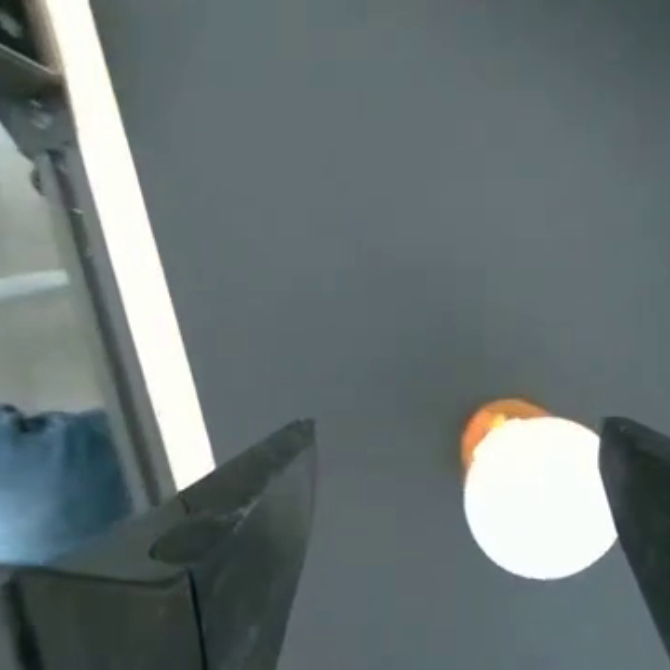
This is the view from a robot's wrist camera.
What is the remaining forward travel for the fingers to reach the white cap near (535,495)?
4.6 cm.

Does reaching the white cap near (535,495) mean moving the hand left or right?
Right.

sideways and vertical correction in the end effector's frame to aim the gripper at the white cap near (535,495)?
Right 2.7 cm; down 4.4 cm.

